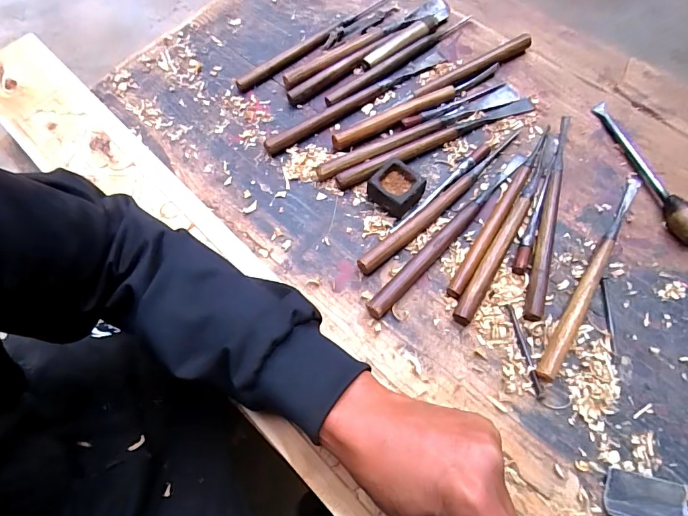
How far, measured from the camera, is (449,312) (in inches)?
16.21

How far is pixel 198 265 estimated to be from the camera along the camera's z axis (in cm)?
32.5

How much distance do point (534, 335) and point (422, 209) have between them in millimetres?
165

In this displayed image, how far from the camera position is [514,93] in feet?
1.70

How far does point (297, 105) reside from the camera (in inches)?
20.94

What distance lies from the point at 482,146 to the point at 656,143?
0.19 metres

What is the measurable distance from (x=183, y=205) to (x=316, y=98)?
215 mm

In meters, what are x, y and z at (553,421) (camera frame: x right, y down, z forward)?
(0.182, 0.142, 0.370)

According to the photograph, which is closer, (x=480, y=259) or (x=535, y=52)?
(x=480, y=259)

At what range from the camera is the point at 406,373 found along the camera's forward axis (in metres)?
0.39

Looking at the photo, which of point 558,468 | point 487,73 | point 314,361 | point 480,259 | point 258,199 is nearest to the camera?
point 314,361

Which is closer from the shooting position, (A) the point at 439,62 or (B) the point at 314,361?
(B) the point at 314,361

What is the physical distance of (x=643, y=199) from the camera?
1.486 ft

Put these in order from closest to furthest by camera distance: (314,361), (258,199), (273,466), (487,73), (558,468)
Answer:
(314,361)
(558,468)
(258,199)
(487,73)
(273,466)

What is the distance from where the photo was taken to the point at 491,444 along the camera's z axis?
24.7 centimetres

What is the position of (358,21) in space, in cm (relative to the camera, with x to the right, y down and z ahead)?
(2.0, -32.4, 58.2)

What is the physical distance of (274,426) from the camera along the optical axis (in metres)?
0.35

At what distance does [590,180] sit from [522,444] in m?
0.29

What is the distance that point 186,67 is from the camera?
57.3cm

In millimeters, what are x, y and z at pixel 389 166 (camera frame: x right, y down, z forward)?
(49, -99, 462)

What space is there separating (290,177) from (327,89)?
0.440 ft

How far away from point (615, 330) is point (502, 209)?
156mm

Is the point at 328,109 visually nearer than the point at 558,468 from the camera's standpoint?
No
